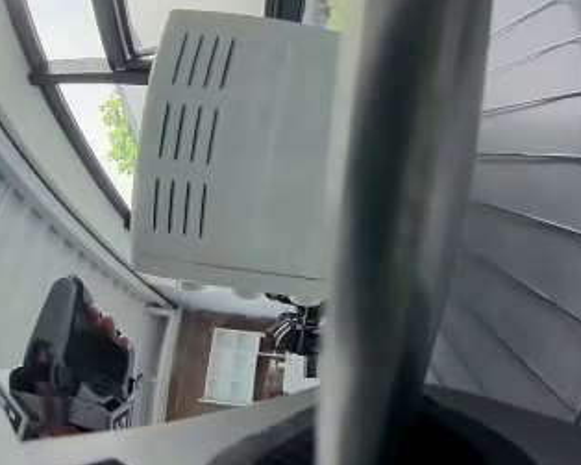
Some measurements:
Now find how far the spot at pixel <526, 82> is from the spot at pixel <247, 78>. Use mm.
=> 216 mm
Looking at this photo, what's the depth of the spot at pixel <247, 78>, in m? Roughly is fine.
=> 0.24 m
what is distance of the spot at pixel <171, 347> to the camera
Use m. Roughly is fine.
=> 4.00 m
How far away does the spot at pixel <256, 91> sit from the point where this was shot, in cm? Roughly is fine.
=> 24 cm
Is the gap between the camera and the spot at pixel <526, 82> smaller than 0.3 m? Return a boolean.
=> true
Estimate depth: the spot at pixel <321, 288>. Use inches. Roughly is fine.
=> 10 in
